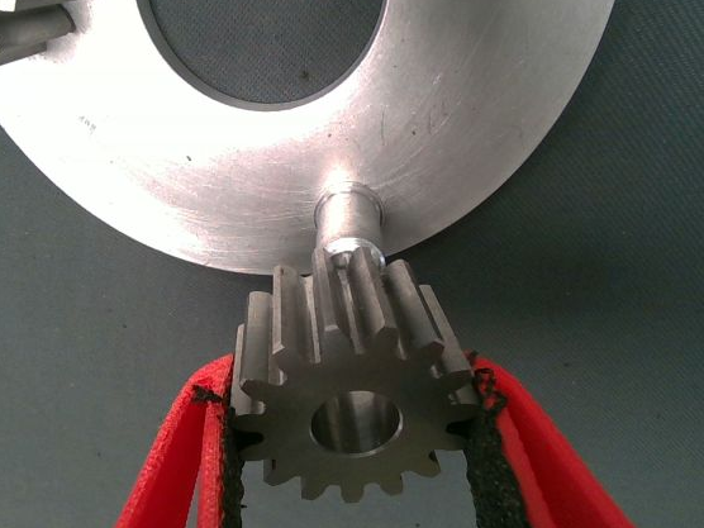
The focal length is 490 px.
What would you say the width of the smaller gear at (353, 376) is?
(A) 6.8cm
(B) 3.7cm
(B)
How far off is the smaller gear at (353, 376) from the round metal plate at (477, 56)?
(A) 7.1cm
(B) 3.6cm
(A)
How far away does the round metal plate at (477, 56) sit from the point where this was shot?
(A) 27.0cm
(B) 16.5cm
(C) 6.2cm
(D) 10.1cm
(D)
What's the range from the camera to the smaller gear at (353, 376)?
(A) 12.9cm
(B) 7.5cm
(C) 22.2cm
(B)
